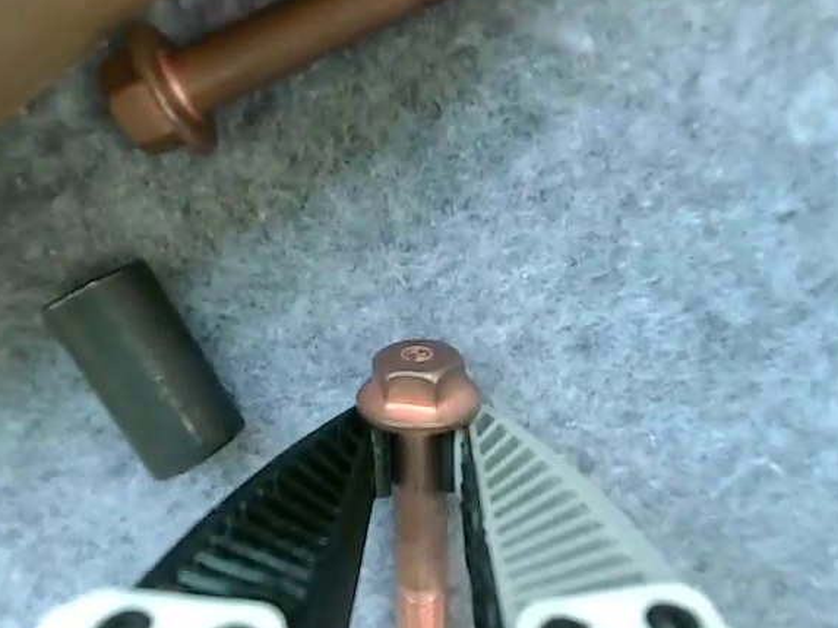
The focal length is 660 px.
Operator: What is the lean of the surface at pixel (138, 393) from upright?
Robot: 88°
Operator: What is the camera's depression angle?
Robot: 73°
